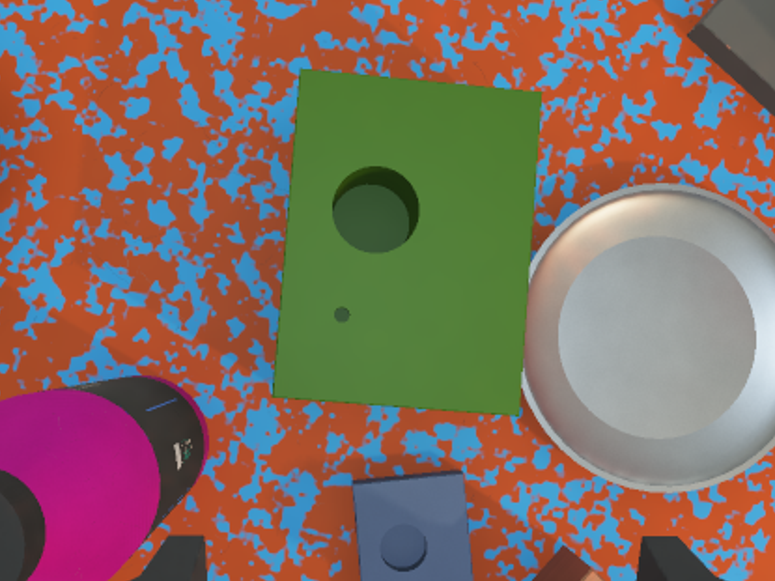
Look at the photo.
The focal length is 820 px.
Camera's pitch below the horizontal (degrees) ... 84
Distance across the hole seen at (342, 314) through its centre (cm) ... 0.6
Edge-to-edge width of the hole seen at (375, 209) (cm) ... 3.2
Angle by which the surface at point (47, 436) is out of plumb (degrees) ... 24
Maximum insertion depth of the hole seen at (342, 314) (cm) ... 0.6
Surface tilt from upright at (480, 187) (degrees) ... 90
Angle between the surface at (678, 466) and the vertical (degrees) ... 68
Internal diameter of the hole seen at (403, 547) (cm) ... 2.0
